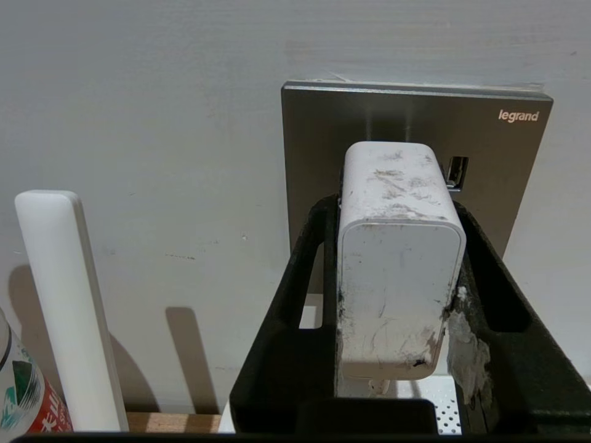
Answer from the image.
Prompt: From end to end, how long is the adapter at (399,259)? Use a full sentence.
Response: From one end to the other, the adapter at (399,259) is roughly 72 mm.

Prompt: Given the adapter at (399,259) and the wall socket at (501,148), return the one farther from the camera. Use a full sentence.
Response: In this photo, of the adapter at (399,259) and the wall socket at (501,148), the more distant one is the wall socket.

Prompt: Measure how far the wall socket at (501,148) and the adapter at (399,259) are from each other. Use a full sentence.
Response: From the wall socket at (501,148) to the adapter at (399,259) it is 64 mm.

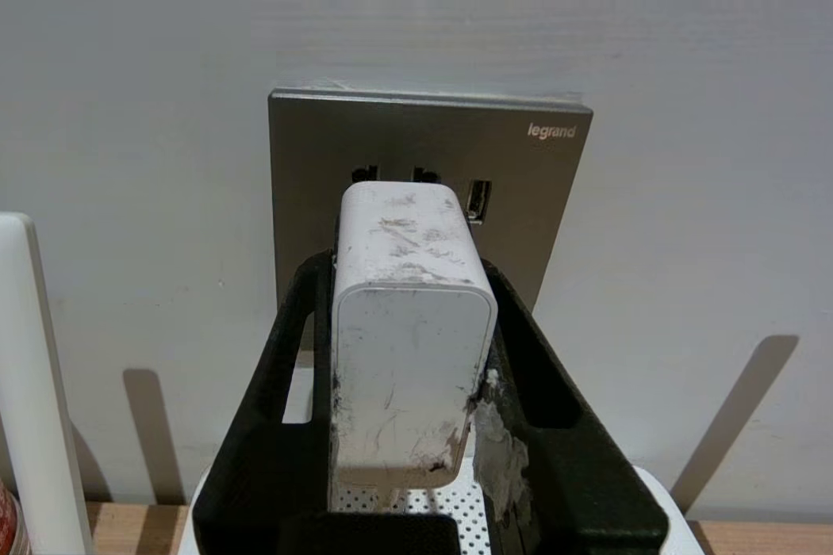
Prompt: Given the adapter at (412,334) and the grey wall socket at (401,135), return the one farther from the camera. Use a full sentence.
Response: In this photo, of the adapter at (412,334) and the grey wall socket at (401,135), the more distant one is the grey wall socket.

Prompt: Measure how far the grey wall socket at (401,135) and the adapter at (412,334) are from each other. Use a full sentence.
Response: From the grey wall socket at (401,135) to the adapter at (412,334) it is 66 mm.

